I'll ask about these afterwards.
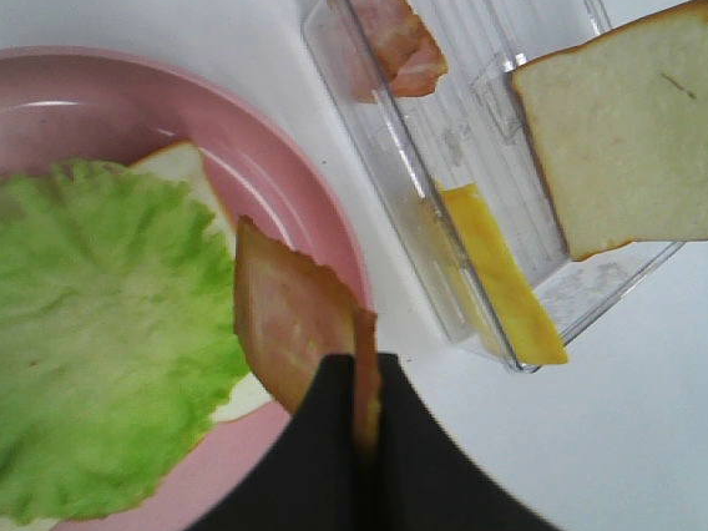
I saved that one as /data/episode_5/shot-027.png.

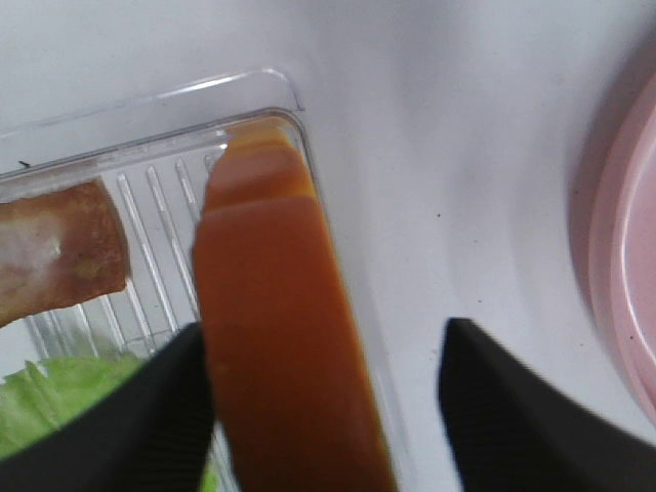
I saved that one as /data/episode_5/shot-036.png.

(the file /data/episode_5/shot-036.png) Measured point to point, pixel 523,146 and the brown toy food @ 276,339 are 15 cm apart.
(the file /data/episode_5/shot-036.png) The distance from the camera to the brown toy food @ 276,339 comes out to 8 cm.
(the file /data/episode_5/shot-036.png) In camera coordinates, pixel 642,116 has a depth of 18 cm.
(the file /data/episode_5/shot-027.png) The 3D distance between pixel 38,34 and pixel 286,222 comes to 12 cm.
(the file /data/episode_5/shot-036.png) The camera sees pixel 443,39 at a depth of 19 cm.
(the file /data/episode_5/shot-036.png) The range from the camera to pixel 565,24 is 19 cm.
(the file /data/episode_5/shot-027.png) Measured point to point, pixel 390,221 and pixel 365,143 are 4 cm apart.
